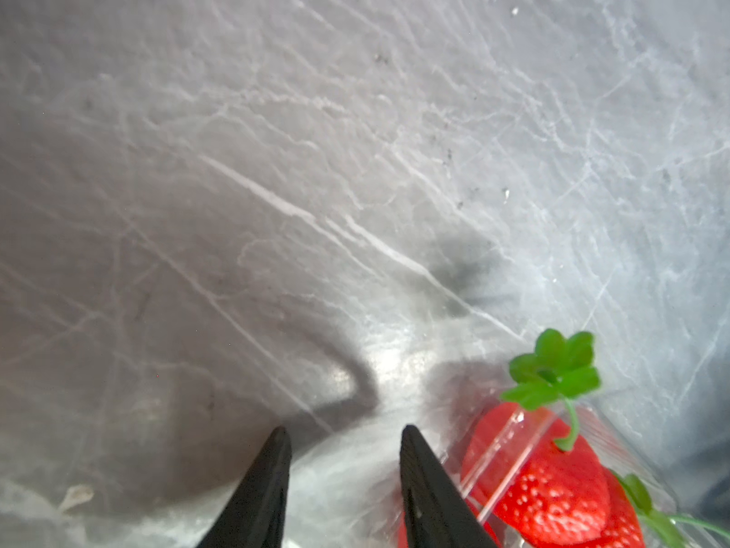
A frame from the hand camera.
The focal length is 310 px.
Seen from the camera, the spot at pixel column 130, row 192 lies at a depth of 7cm.
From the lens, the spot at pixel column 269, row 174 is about 8cm away.
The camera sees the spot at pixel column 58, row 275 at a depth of 7cm.
